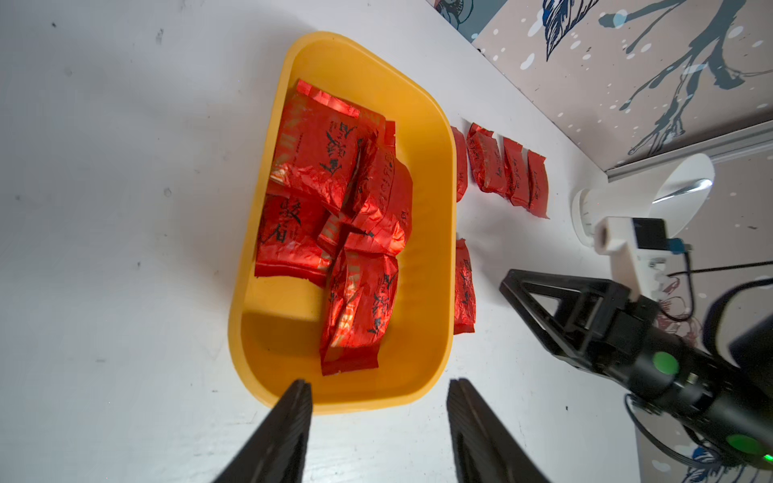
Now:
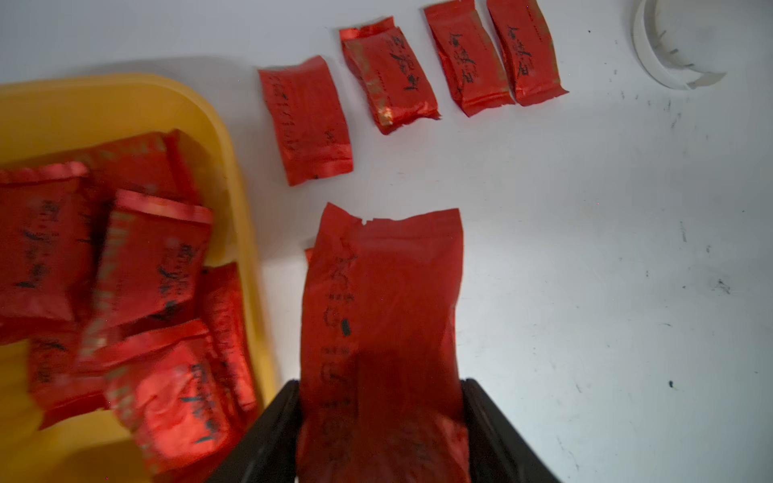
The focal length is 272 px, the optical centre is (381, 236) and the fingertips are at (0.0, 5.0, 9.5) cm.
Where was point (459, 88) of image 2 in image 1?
[511, 188]
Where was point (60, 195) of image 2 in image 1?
[349, 124]
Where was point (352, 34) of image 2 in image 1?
[478, 129]
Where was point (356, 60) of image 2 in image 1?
[480, 144]
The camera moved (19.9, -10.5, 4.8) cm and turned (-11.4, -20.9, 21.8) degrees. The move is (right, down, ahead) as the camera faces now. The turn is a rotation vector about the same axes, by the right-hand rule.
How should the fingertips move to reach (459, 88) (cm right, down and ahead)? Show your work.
Match in image 1: (511, 188)
Lens distortion: small
Corrected for the turn = (511, 188) rotated by (11.4, 20.9, -21.8) degrees = (630, 17)
Parallax in x = 630 - 459 = 171 px
Pixels from centre = 630 - 381 = 249 px
Depth = (focal length × move right - pixels from centre × move ahead) / parallax = (272 × 19.9 - 249 × 4.8) / 171 = (5412.8 - 1195.2) / 171 = 4217.6 / 171 = 24.7 cm
Right of the camera ≈ 7.0 cm
Down from the camera ≈ -12.6 cm
From the fingertips = (right, down, depth) - fingertips = (7.0, -12.6, 24.7) - (0.0, 5.0, 9.5) = (7.0, -17.6, 15.2) cm
Would the fingertips close on that exact spot? no
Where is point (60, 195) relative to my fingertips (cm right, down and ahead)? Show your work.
Match in image 1: (349, 124)
Lens distortion: small
Corrected for the turn = (349, 124) rotated by (11.4, 20.9, -21.8) degrees = (394, 59)
Parallax in x = 394 - 60 = 334 px
Pixels from centre = 394 - 381 = 13 px
Depth = (focal length × move right - pixels from centre × move ahead) / parallax = (272 × 19.9 - 13 × 4.8) / 334 = (5412.8 - 62.4) / 334 = 5350.4 / 334 = 16.0 cm
Right of the camera ≈ -19.1 cm
Down from the camera ≈ -2.2 cm
From the fingertips = (right, down, depth) - fingertips = (-19.1, -2.2, 16.0) - (0.0, 5.0, 9.5) = (-19.1, -7.2, 6.5) cm
Would the fingertips close on that exact spot? no
